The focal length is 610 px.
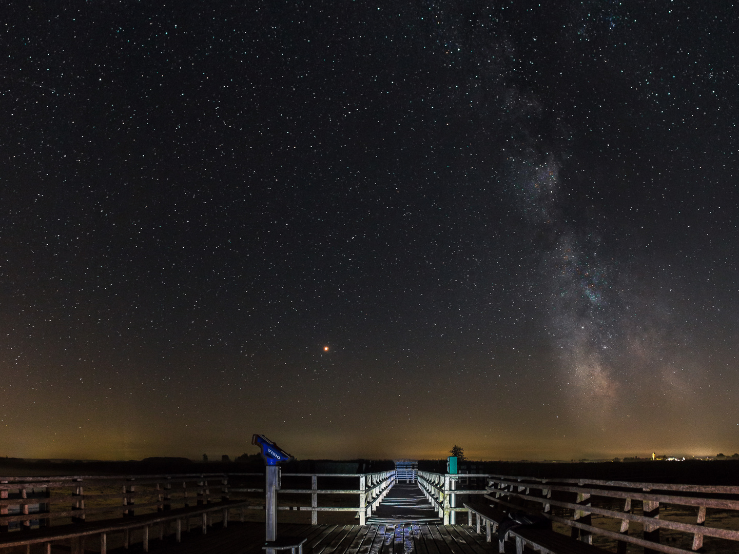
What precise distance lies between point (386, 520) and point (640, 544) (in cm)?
974

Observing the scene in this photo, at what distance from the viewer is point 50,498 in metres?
9.74

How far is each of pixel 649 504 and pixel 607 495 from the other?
882mm

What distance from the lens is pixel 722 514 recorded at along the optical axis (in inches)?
1347

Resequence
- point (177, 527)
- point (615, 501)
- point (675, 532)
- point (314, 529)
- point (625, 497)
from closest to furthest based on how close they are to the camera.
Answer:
1. point (625, 497)
2. point (177, 527)
3. point (314, 529)
4. point (675, 532)
5. point (615, 501)

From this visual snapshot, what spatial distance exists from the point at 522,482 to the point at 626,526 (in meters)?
3.49

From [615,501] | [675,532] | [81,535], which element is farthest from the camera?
[615,501]

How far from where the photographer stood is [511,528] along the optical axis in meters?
8.05

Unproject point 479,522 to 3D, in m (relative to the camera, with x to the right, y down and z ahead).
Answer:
(2.08, 4.69, 11.67)

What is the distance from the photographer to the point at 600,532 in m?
6.80

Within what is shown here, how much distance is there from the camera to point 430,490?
19.3 meters

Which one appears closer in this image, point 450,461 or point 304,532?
point 304,532

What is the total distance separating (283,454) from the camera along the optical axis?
6762 mm

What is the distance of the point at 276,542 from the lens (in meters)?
6.39

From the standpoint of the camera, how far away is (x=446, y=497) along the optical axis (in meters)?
13.7

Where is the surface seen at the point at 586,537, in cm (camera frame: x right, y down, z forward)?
(283, 341, 801)

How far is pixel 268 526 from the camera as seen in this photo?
6560 mm

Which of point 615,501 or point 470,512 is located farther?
point 615,501

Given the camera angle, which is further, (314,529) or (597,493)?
(314,529)

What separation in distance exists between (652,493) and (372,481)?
38.1 ft

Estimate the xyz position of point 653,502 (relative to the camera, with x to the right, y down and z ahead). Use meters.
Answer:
(2.71, 2.17, 5.88)

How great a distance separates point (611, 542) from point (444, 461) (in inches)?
1744

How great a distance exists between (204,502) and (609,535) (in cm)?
970
